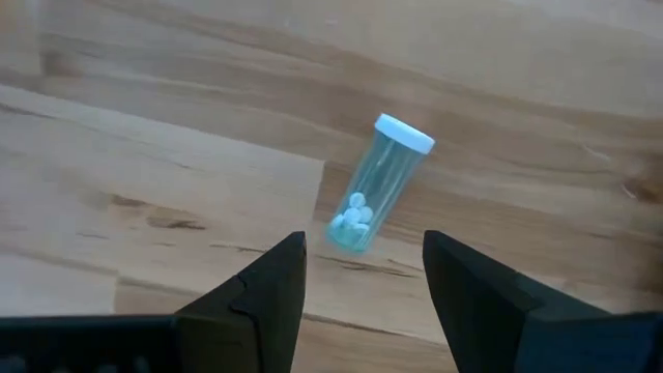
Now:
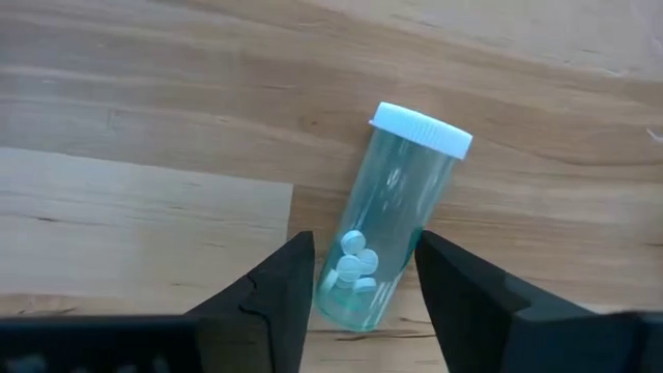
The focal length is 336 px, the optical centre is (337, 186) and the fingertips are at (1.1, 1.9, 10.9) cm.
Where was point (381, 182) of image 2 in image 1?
[375, 162]
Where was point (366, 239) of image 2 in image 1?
[365, 199]
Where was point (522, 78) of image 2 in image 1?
[483, 102]
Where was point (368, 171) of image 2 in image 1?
[368, 157]
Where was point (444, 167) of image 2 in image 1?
[414, 159]
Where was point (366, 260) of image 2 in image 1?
[364, 213]
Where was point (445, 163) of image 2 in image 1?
[415, 157]
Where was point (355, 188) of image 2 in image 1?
[359, 167]
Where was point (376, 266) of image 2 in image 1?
[370, 218]
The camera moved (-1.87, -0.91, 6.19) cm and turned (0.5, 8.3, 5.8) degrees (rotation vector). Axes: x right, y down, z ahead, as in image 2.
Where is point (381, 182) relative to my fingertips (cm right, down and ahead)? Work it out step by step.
Match in image 1: (375, 162)
Lens distortion: small
Corrected for the turn = (375, 162) rotated by (-0.5, -8.3, -5.8) degrees = (324, 164)
Disparity in x = 324 - 381 = -57 px
Pixels from centre = 324 - 337 = -13 px
Depth = (focal length · move right - pixels from centre · move ahead) / disparity = (336 · (-1.87) - (-13) · 6.19) / (-57) = (-628.32 - (-80.47)) / (-57) = -547.85 / (-57) = 9.6 cm
Right of the camera = (x - centre x) · depth / focal length = (381 - 337) · 9.6 / 336 = 1.3 cm
Down from the camera = (y - centre y) · depth / focal length = (182 - 186) · 9.6 / 336 = -0.1 cm
Offset = (right, down, depth) - fingertips = (1.3, -0.1, 9.6) - (1.1, 1.9, 10.9) = (0.2, -2.0, -1.3) cm
Between the fingers? no
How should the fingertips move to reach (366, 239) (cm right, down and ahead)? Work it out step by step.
Match in image 1: (365, 199)
Lens distortion: small
Corrected for the turn = (365, 199) rotated by (-0.5, -8.3, -5.8) degrees = (318, 201)
Disparity in x = 318 - 366 = -48 px
Pixels from centre = 318 - 337 = -19 px
Depth = (focal length · move right - pixels from centre · move ahead) / disparity = (336 · (-1.87) - (-19) · 6.19) / (-48) = (-628.32 - (-117.61)) / (-48) = -510.71 / (-48) = 10.6 cm
Right of the camera = (x - centre x) · depth / focal length = (366 - 337) · 10.6 / 336 = 0.9 cm
Down from the camera = (y - centre y) · depth / focal length = (239 - 186) · 10.6 / 336 = 1.7 cm
Offset = (right, down, depth) - fingertips = (0.9, 1.7, 10.6) - (1.1, 1.9, 10.9) = (-0.2, -0.2, -0.3) cm
Between the fingers? yes
